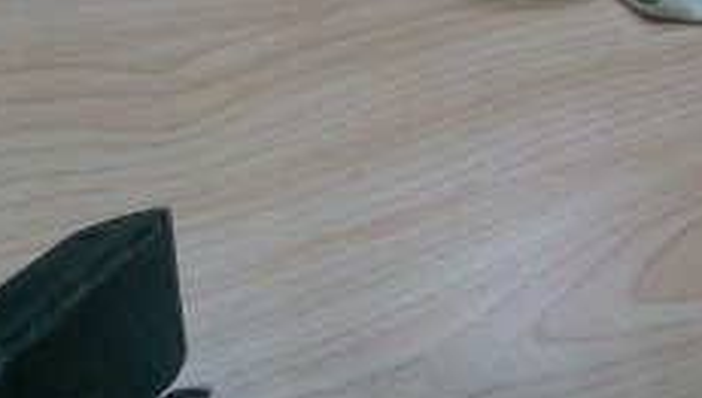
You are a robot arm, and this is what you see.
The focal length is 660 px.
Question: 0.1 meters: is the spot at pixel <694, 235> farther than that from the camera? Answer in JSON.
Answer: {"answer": true}

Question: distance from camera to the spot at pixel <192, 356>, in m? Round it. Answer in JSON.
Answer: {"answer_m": 0.14}

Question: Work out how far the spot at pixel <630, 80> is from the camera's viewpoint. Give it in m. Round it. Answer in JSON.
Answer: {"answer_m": 0.21}

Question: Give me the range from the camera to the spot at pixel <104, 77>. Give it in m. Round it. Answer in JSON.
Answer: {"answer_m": 0.19}

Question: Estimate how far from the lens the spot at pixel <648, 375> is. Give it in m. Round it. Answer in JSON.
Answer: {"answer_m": 0.14}

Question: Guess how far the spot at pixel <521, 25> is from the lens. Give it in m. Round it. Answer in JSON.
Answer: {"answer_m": 0.23}

